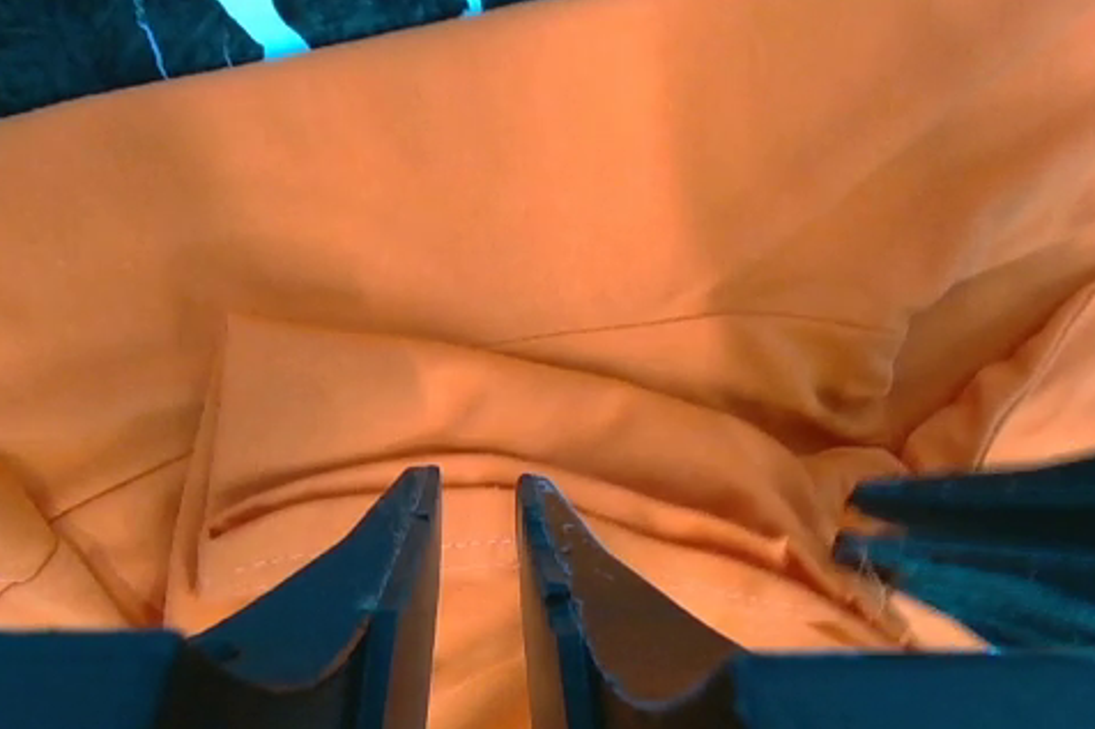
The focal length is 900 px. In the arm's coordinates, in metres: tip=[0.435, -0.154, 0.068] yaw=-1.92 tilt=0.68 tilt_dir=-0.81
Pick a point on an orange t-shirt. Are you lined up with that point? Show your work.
Orange t-shirt: pixel (670, 164)
Where the gripper would land if lowered straight down: (417, 428)
Error right in the image ≈ 0.060 m
Error up in the image ≈ 0.053 m
Image right, in the arm's axes = (cos(yaw), sin(yaw)) = (cos(-1.92), sin(-1.92)) = (-0.342, -0.940)
Image up, in the arm's axes = (-sin(yaw), cos(yaw)) = (0.940, -0.342)
Move = error right * image right + error up * image up = 0.060 * (-0.342, -0.940) + 0.053 * (0.940, -0.342) = (0.029, -0.075) m
New position = tip + move = (0.435, -0.154) + (0.029, -0.075) = (0.464, -0.229) m
Length of the move = sqrt(0.029^2 + (-0.075)^2) = 0.080 m
Lined up (within 0.02 m)? 0.080 >= 0.02, so no
